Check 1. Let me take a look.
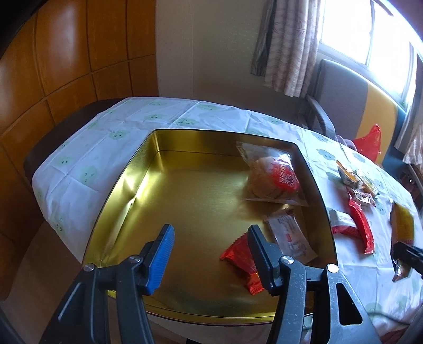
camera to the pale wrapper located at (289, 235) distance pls 188 millimeters
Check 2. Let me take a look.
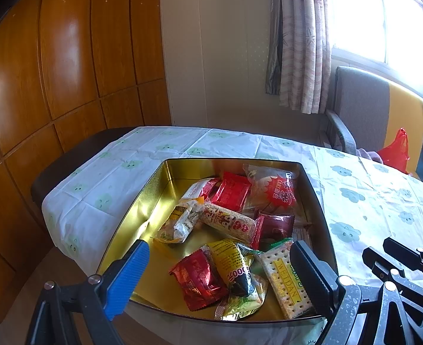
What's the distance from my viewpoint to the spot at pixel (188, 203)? 254 millimeters
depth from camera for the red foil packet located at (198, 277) 182 millimeters
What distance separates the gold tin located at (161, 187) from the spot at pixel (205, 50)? 1432 millimeters
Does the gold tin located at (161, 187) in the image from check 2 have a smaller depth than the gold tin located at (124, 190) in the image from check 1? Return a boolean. false
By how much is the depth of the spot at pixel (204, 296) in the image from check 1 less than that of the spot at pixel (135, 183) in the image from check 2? 244 millimeters
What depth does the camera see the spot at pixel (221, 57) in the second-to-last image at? 1062 millimeters
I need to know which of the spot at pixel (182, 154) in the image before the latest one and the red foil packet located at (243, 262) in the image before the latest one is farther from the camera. the spot at pixel (182, 154) in the image before the latest one
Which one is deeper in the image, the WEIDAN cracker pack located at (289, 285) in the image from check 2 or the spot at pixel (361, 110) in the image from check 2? the spot at pixel (361, 110) in the image from check 2
